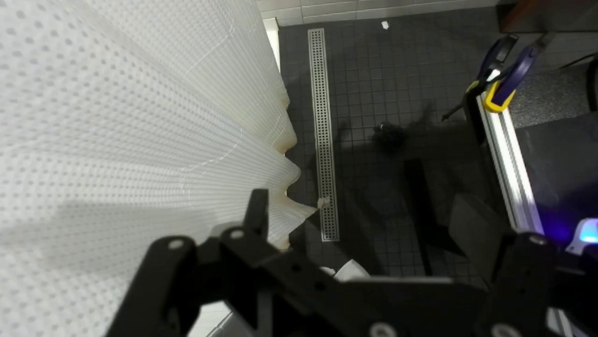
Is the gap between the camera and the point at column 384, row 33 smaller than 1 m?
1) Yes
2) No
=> 2
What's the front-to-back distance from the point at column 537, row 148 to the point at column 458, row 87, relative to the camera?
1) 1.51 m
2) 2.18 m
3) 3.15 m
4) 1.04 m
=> 4
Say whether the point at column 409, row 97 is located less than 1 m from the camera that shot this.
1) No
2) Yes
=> 1
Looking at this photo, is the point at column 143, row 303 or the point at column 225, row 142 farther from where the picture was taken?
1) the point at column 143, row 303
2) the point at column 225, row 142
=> 2
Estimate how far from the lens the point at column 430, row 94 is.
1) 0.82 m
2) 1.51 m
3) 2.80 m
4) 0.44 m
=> 2
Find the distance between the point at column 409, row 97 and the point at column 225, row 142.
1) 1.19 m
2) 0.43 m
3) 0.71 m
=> 1
